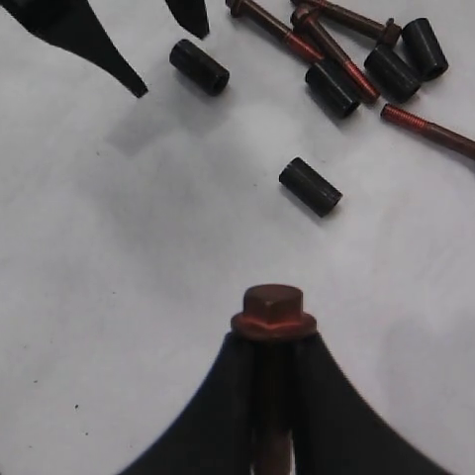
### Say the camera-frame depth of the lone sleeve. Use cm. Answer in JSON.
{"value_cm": 28}

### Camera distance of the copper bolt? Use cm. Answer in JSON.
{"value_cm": 10}

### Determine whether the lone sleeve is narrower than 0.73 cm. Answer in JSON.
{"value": false}

